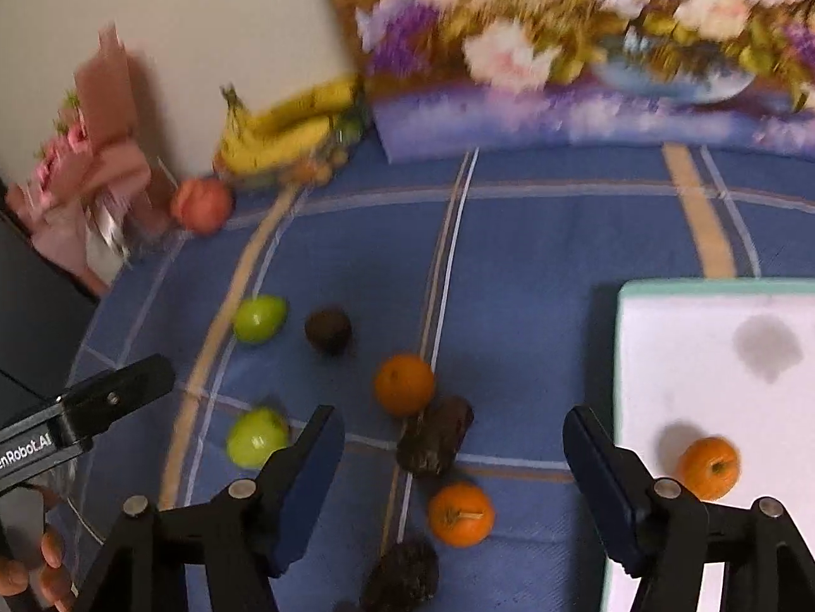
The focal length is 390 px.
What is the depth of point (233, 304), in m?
0.35
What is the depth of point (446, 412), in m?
0.22
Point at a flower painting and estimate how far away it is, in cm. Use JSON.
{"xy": [506, 11], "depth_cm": 26.5}
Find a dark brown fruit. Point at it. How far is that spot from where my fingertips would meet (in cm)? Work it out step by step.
Where the fingertips would meet: at (453, 417), depth ~ 12.9 cm
Dark brown fruit: at (327, 328), depth ~ 27.1 cm
Ahead = object depth - fingertip depth = 27.1 - 12.9 = 14.2 cm
Right of the fingertips ~ -9.0 cm
Down from the fingertips ~ -2.3 cm
Distance = sqrt(ahead**2 + right**2 + down**2) = sqrt(14.2**2 + (-9.0)**2 + (-2.3)**2) = 17.0 cm
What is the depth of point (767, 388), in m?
0.18
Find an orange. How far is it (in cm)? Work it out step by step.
Position in the image: (404, 380)
Opposite edges: (382, 406), (426, 363)
Span in the image = sqrt((426 - 382)**2 + (406 - 363)**2) = 62 px
Actual span ~ 3.8 cm
Distance = focal length * actual span / span in the image = 390 * 3.8 / 62 = 23.9 cm
